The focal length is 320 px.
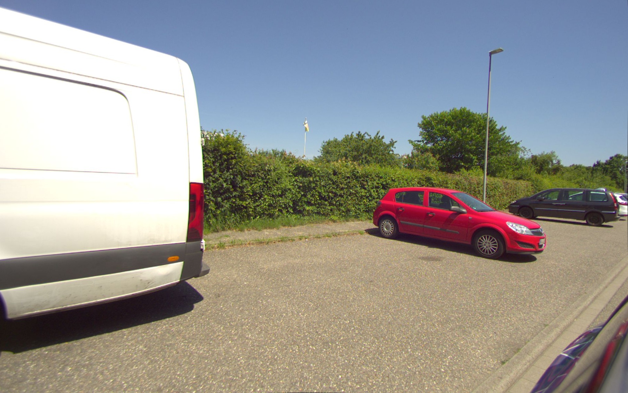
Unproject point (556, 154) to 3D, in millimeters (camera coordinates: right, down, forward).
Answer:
(28977, -4350, 38161)

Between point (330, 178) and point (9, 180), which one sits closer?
point (9, 180)

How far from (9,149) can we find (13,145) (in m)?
0.04

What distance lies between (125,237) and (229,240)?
4209 millimetres

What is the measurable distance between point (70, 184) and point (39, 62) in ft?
3.05

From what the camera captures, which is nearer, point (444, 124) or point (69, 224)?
point (69, 224)

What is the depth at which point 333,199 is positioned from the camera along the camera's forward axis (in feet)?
36.5

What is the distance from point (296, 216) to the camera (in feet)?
33.1

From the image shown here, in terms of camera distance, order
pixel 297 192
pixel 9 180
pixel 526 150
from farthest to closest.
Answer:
1. pixel 526 150
2. pixel 297 192
3. pixel 9 180

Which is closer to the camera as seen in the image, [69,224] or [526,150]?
[69,224]

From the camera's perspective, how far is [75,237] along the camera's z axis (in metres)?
2.63

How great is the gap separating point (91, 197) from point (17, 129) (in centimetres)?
67

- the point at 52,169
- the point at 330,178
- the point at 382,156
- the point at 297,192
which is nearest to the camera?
the point at 52,169

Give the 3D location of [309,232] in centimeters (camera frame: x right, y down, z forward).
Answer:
(-2, 101, 855)

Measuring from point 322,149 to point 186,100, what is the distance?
43.8 m

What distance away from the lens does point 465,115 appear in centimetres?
3308

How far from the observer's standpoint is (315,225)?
9.91m

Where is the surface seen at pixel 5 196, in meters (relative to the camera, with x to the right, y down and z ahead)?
(-2.20, 0.03, 2.35)

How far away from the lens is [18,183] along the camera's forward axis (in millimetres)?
2396

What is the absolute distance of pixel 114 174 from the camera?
2.81m

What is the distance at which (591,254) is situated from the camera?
313 inches

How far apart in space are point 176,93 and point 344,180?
8568 mm

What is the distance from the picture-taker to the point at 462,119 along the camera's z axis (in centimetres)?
3394
